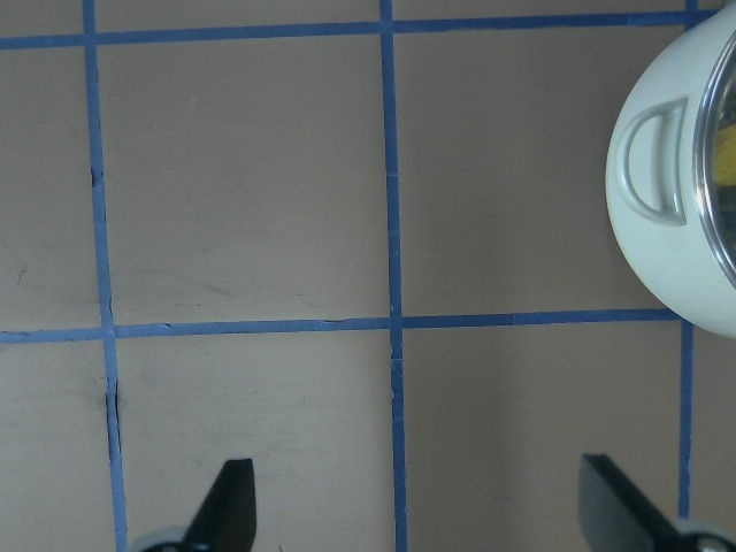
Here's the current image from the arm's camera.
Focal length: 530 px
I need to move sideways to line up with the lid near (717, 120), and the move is 7 in right.
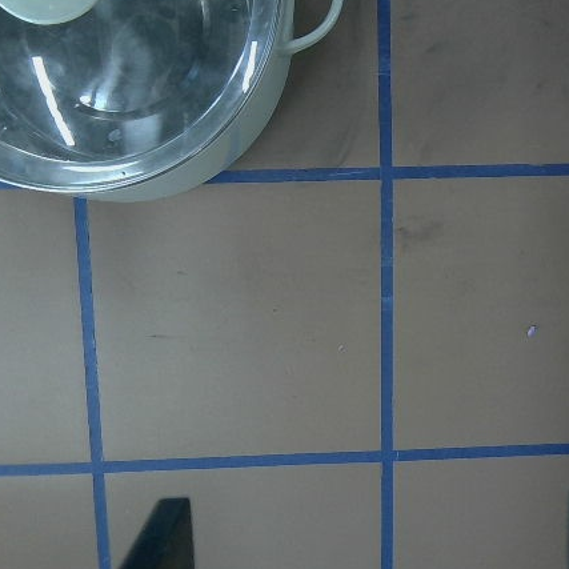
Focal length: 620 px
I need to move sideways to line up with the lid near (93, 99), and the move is 6 in left.
